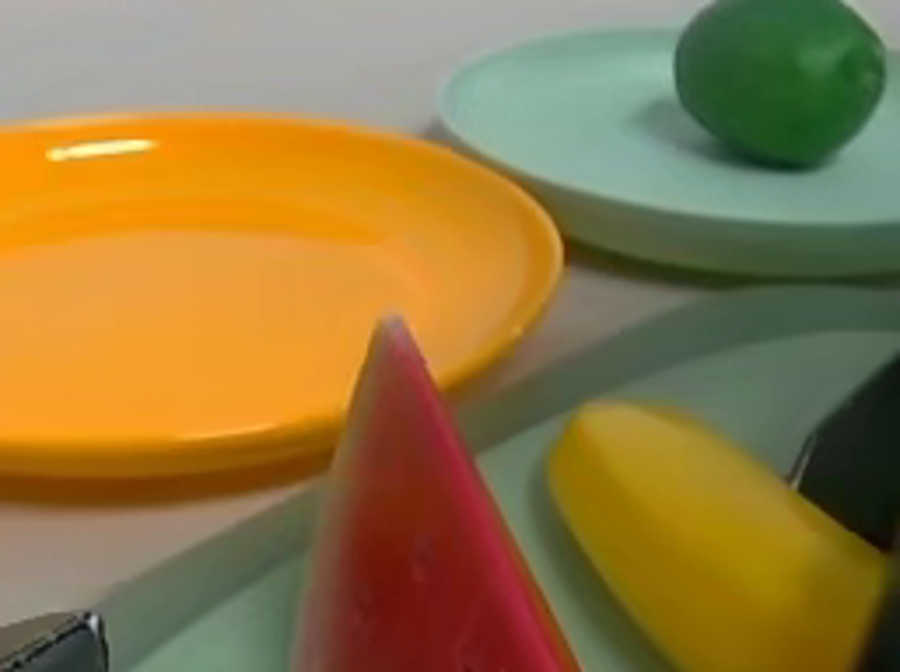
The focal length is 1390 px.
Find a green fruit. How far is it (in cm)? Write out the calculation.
Location: (782, 68)
Endpoints: (706, 8), (857, 134)
Size in pixels = sqrt((857 - 706)**2 + (134 - 8)**2) = 197 px
Real size ~ 5.9 cm
Depth = focal length * real size / size in pixels = 1390 * 5.9 / 197 = 41.6 cm
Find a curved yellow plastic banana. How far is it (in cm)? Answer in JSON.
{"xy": [712, 551], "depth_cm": 21.6}
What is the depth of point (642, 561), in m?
0.226
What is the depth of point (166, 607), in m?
0.242
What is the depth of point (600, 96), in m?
0.472
